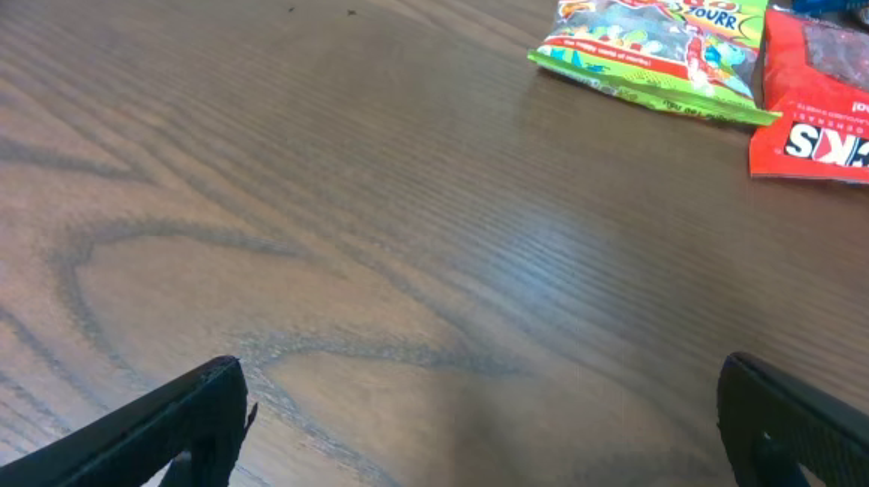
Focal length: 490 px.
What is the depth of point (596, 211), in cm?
24.8
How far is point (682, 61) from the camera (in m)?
0.283
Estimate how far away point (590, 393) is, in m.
0.197
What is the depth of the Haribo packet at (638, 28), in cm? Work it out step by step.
Real span ≈ 13.0 cm
Edges: (558, 9), (757, 57)
Span in pixels = √((757 − 558)² + (57 − 9)²) = 205 px
Distance from the camera = focal length × real span ÷ span in pixels = 490 × 13.0 ÷ 205 = 31.1 cm
